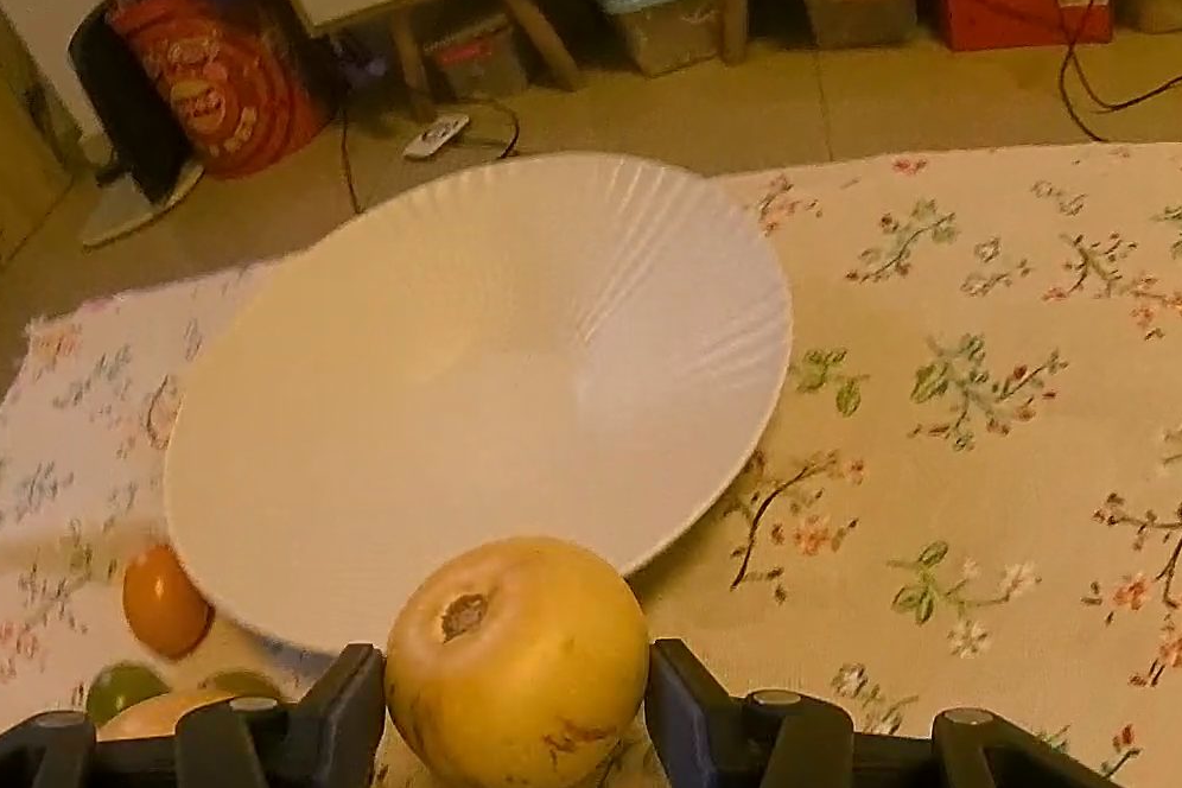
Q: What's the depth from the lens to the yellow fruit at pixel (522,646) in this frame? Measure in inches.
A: Roughly 5.4 in from the viewpoint.
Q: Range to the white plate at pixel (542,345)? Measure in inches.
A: It's about 12.3 in away.
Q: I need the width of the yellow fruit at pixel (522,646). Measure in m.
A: Probably around 0.044 m.
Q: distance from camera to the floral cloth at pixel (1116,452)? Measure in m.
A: I'd say 0.207 m.
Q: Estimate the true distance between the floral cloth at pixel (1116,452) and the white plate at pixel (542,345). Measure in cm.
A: They're about 19.5 cm apart.
